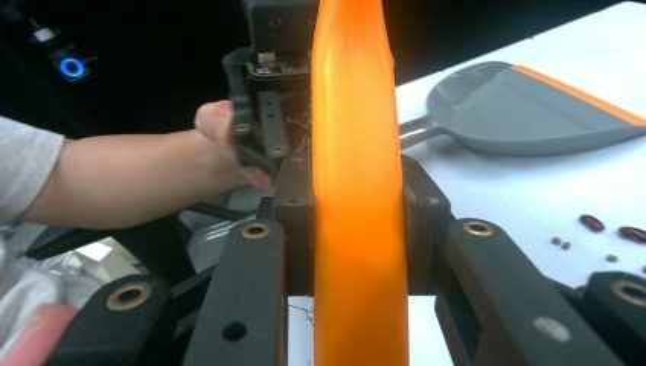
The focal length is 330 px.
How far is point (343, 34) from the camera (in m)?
0.09
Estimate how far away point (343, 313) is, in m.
0.08
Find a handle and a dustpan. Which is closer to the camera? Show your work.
Handle: at (357, 189), depth: about 8.1 cm
Dustpan: at (526, 112), depth: about 33.6 cm
Compare the depths: 8.1 < 33.6
Answer: handle
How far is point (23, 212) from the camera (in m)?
0.33
